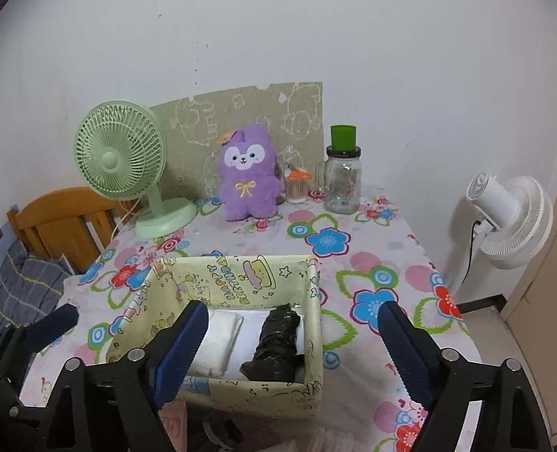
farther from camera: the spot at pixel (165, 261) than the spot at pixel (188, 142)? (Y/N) N
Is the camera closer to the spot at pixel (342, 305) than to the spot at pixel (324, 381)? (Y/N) N
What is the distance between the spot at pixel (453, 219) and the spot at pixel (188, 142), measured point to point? about 84.2 centimeters
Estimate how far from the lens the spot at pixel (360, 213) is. about 51.6 centimeters
